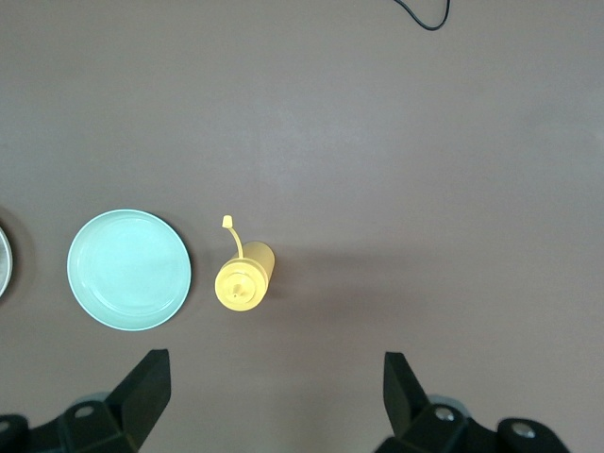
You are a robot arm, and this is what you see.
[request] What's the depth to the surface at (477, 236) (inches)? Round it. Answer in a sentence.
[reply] Measured from the camera, the surface at (477, 236) is 23 in away.
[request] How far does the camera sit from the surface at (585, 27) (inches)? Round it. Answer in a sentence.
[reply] The surface at (585, 27) lies at roughly 22 in from the camera.
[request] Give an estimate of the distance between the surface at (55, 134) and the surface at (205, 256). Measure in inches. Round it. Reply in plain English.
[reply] Straight-line distance, the surface at (55, 134) to the surface at (205, 256): 12 in.
